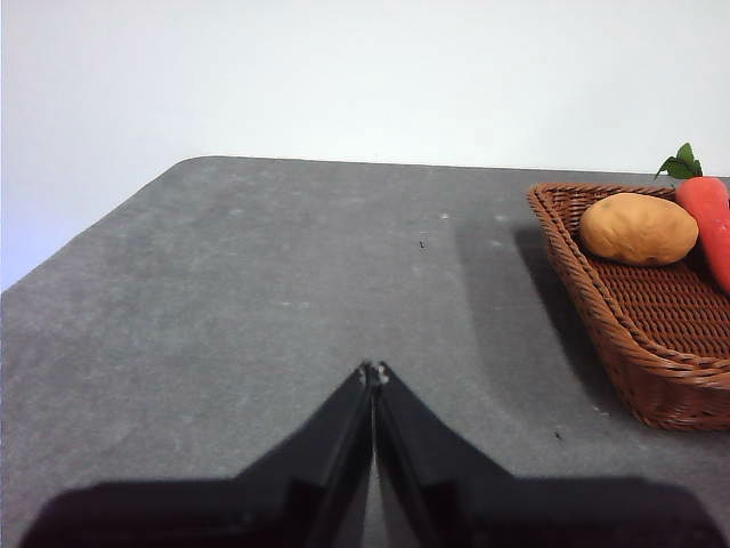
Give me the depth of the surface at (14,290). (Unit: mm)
404 millimetres
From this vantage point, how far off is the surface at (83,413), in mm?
291 millimetres
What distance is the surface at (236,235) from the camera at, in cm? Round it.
51 centimetres
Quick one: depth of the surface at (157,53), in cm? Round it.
68 centimetres
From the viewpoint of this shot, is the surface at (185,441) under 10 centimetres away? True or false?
False
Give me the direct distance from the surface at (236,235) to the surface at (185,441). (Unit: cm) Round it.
26 centimetres
